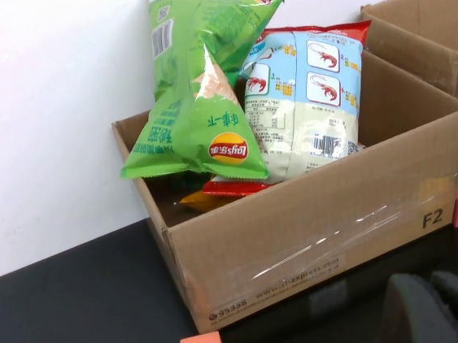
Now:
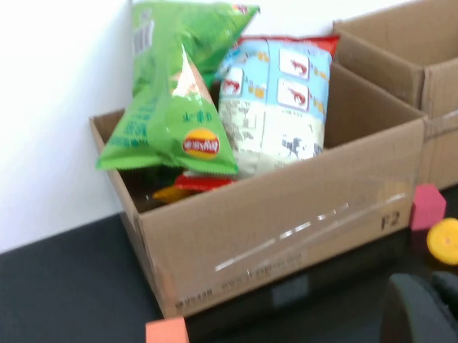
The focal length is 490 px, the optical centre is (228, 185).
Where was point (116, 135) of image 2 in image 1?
[140, 142]
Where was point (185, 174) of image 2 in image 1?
[212, 179]
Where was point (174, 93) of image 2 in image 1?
[198, 96]
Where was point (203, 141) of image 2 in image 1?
[231, 146]
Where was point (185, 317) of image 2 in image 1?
[220, 330]
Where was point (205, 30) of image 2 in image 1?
[227, 26]
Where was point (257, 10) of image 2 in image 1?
[281, 0]
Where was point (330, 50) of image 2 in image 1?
[361, 39]
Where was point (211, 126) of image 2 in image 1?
[238, 129]
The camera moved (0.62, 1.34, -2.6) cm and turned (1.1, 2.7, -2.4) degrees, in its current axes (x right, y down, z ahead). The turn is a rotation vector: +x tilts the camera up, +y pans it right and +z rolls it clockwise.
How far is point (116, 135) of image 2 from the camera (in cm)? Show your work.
Match in image 1: (140, 142)
Lens distortion: small
With the camera's turn undone = (140, 142) rotated by (-1.1, -2.7, 2.4) degrees = (118, 147)
Parallax in y = 147 − 135 = 12 px
Pixels from centre = 147 − 185 = -38 px
Depth = (focal length × move down − pixels from centre × move ahead) ÷ parallax = (490 × 1.34 − (-38) × (-2.6)) ÷ 12 = (656.6 − 98.8) ÷ 12 = 557.8 ÷ 12 = 46.5 cm
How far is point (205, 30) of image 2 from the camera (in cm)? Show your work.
Match in image 1: (227, 26)
Lens distortion: small
With the camera's turn undone = (227, 26) rotated by (-1.1, -2.7, 2.4) degrees = (210, 36)
Parallax in y = 36 − 30 = 6 px, too small to triangulate
Depth ≈ 45.7 cm
